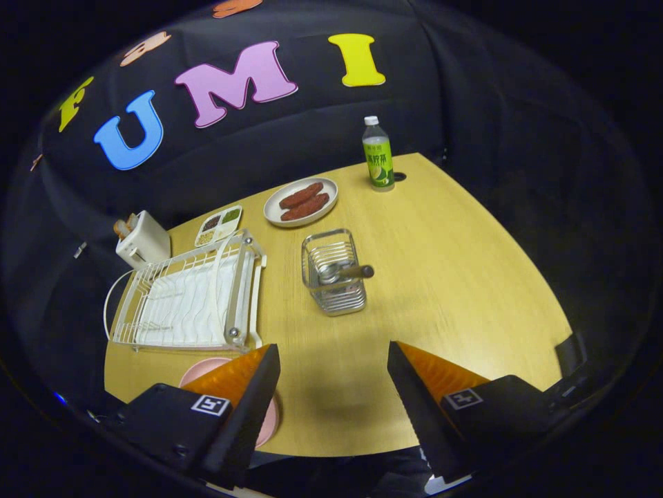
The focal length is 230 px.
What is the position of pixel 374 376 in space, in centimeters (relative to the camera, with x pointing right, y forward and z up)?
(5.6, 24.7, -18.9)

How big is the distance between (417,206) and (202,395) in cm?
51.1

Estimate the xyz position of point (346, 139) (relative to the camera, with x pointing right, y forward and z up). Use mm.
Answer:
(51, 707, 441)

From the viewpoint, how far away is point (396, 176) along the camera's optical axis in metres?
0.580

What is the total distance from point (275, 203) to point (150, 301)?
1.570ft

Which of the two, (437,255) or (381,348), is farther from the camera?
(437,255)

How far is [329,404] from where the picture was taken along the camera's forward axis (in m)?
0.229

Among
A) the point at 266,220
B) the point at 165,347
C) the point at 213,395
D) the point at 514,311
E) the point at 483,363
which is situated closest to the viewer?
the point at 213,395

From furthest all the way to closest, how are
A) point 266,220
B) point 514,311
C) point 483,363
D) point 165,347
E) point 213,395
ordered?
point 266,220 > point 165,347 > point 514,311 > point 483,363 > point 213,395

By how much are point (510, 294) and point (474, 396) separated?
0.306m

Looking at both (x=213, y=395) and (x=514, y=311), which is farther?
(x=514, y=311)

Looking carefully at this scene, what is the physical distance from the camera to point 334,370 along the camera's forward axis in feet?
0.872

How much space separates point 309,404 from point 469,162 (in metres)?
1.022

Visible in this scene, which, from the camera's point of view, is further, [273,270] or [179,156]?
[179,156]

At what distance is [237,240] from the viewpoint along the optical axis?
1.405 ft

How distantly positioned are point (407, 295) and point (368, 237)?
6.42 inches

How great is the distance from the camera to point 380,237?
0.432 m

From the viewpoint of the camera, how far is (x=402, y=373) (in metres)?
0.103

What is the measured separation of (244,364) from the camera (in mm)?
108

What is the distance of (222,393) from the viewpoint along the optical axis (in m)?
0.073

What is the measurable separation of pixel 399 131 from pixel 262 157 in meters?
0.511

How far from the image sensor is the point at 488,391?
0.057 m

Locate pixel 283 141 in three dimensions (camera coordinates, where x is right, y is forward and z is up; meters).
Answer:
(-0.159, 0.666, 0.413)
